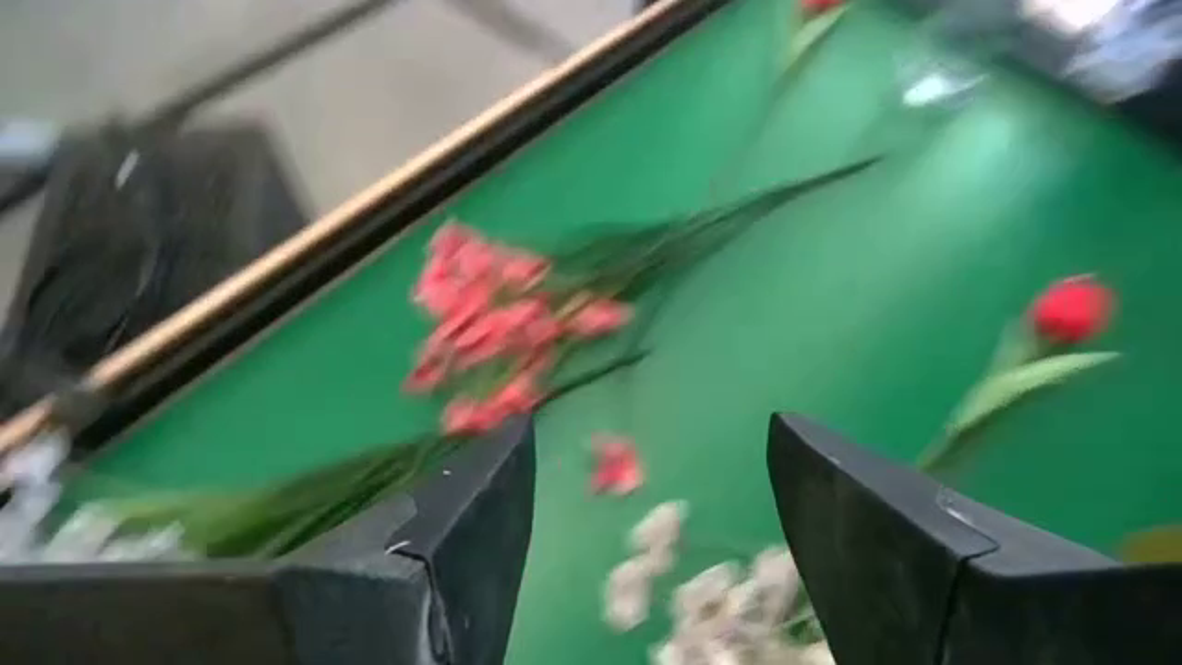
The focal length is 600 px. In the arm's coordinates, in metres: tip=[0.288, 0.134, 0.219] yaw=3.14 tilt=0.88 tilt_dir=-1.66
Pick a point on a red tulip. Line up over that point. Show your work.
Red tulip: at (1068, 313)
Going straight down, the gripper lands at: (573, 597)
Error right in the picture ≈ 0.315 m
Error up in the picture ≈ 0.167 m
Picture right, in the arm's axes = (cos(yaw), sin(yaw)) = (cos(3.14), sin(3.14)) = (-1.000, 0.002)
Picture up, in the arm's axes = (-sin(yaw), cos(yaw)) = (-0.002, -1.000)
Move = error right · picture right + error up · picture up = 0.315 · (-1.000, 0.002) + 0.167 · (-0.002, -1.000) = (-0.315, -0.166) m
Goal = tip + move = (0.288, 0.134) + (-0.315, -0.166) = (-0.027, -0.032) m
Distance to move = √((-0.315)² + (-0.166)²) = 0.356 m
Lined up to begin with (within 0.02 m)? 0.356 ≥ 0.02, so no
